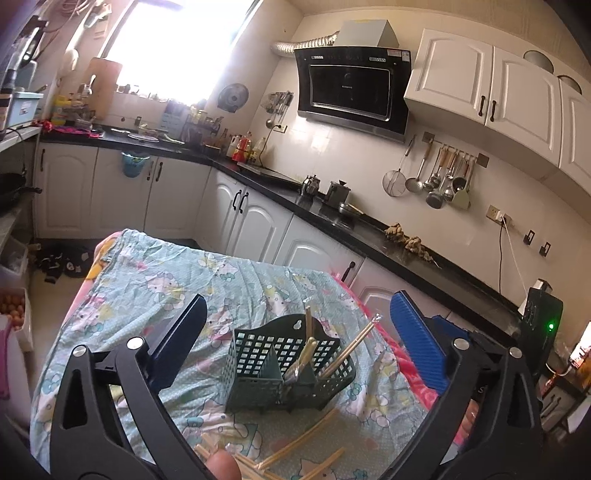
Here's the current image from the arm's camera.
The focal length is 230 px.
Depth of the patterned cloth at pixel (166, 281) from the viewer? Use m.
0.460 metres.
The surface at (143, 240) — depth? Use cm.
53.9 centimetres.
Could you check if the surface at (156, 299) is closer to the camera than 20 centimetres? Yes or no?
No.
